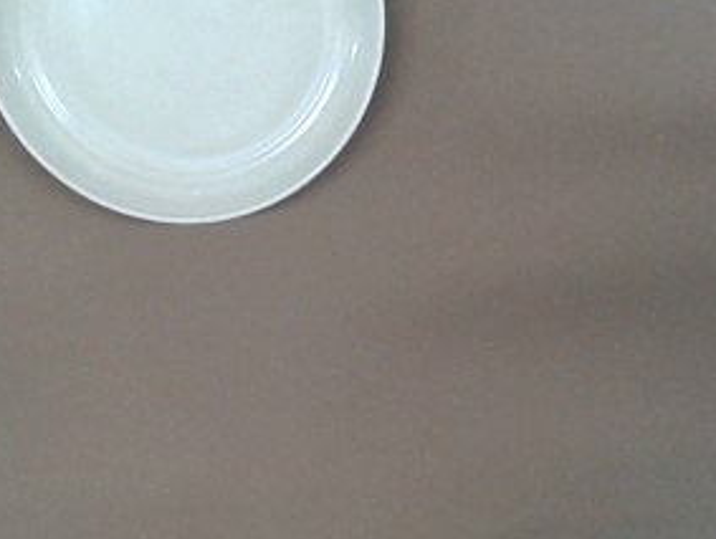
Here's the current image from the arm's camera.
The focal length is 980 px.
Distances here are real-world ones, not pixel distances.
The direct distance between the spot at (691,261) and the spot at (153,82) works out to 31.1 cm.
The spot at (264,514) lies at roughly 59.3 cm from the camera.
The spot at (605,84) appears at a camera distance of 52.0 cm.
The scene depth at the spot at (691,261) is 55.6 cm.
